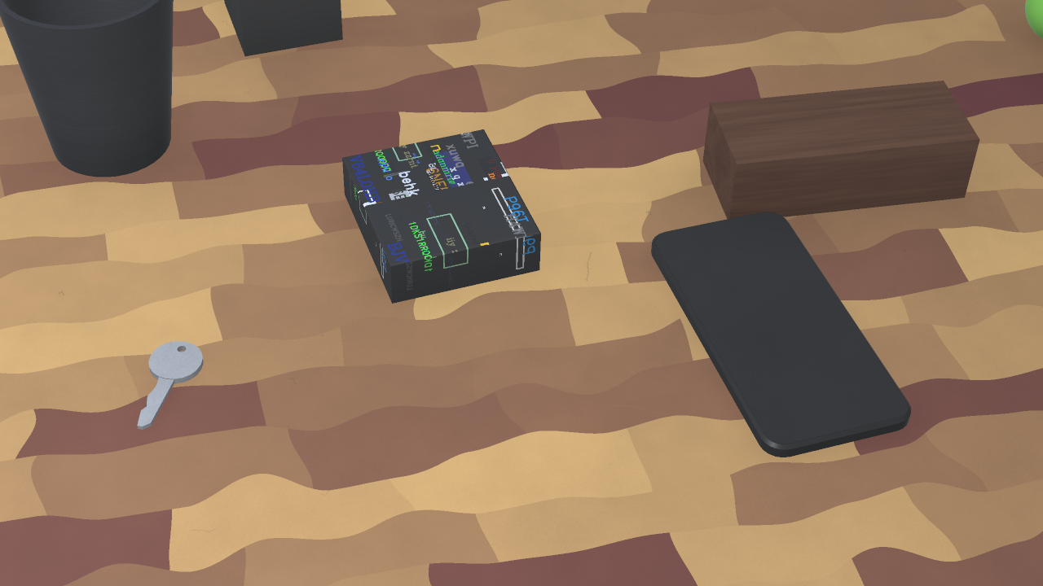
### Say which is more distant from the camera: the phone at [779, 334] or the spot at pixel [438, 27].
The spot at pixel [438, 27]

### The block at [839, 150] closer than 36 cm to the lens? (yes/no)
No

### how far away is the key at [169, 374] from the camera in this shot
76.0 cm

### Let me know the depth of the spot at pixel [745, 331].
78.1 cm

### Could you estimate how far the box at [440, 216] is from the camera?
80.9 cm

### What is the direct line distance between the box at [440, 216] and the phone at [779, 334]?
16.9 cm

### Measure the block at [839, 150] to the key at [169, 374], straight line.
33.9 cm

